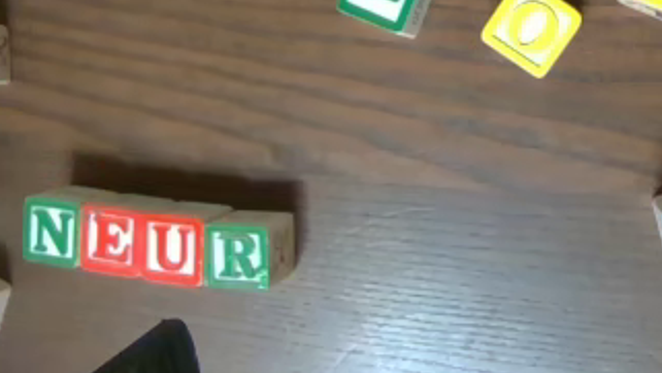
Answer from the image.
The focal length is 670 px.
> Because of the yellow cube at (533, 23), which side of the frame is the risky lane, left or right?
Right.
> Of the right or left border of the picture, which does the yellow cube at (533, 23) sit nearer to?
Right.
